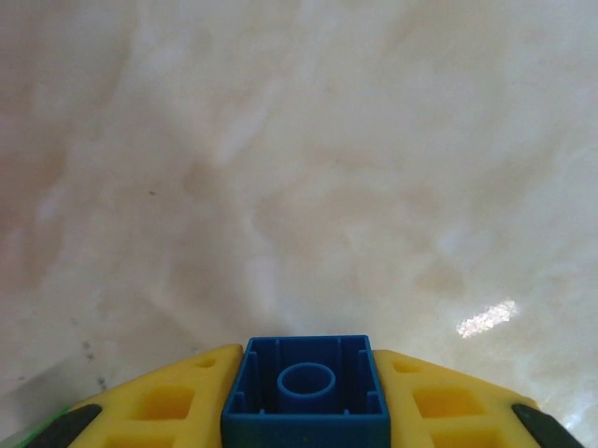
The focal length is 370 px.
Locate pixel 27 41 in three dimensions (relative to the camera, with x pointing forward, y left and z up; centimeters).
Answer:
(11.5, 8.6, 5.9)

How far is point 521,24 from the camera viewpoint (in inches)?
3.73

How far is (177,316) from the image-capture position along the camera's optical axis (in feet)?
0.40

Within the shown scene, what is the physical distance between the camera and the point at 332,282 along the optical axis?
0.11m

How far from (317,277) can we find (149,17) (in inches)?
3.66

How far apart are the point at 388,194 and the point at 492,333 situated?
52 millimetres

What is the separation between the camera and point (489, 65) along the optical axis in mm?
97

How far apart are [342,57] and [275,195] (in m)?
0.04

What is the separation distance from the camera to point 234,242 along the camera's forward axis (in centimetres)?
11.5

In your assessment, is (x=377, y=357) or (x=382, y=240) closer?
(x=377, y=357)

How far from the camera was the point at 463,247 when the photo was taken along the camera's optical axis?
106 mm

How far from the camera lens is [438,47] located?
98 millimetres

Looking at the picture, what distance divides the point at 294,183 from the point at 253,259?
27 mm

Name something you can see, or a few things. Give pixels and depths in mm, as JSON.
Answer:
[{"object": "held brick", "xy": [306, 383], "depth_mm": 93}]

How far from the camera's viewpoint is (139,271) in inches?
4.80

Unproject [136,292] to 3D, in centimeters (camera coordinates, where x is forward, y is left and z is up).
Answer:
(12.3, 5.5, -2.2)

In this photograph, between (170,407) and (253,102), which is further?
(253,102)

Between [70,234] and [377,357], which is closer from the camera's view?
[377,357]
